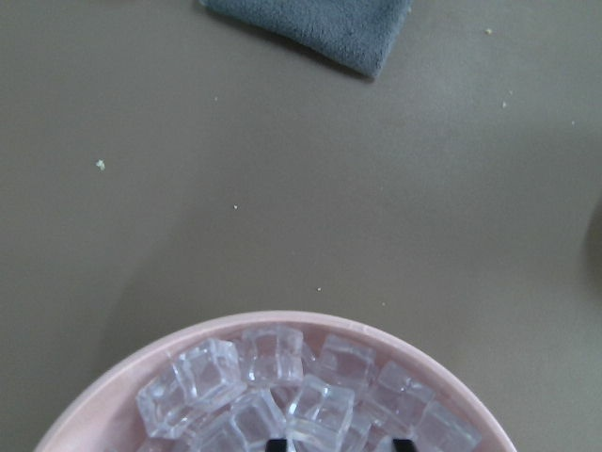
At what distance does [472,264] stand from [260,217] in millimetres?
133

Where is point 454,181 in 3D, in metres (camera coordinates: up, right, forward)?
(0.027, 0.095, 0.272)

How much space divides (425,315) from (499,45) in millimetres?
181

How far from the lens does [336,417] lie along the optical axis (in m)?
0.187

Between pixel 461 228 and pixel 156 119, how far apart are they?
0.654 ft

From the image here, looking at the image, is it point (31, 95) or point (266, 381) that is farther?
point (31, 95)

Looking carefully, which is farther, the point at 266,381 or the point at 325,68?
the point at 325,68

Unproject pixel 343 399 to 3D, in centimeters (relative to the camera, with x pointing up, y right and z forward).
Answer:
(-7.6, 1.8, 18.8)

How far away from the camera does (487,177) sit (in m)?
0.273

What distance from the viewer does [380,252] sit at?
0.265m

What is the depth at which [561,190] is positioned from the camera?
0.901 ft

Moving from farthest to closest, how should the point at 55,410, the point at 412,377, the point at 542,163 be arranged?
1. the point at 542,163
2. the point at 55,410
3. the point at 412,377

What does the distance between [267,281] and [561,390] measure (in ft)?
0.620

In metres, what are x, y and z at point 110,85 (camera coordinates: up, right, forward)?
(0.086, -0.118, 0.267)

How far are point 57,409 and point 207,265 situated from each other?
116mm

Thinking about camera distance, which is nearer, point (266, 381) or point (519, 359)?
point (266, 381)

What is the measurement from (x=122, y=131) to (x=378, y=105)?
15.9 centimetres

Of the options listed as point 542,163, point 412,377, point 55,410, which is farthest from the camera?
point 542,163

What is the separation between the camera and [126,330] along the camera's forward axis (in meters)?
0.253

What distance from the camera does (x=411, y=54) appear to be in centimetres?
27.9

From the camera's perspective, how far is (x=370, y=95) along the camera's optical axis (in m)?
0.275

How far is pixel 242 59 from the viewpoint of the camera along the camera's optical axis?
10.75 inches

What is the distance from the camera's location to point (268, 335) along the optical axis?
0.189 metres
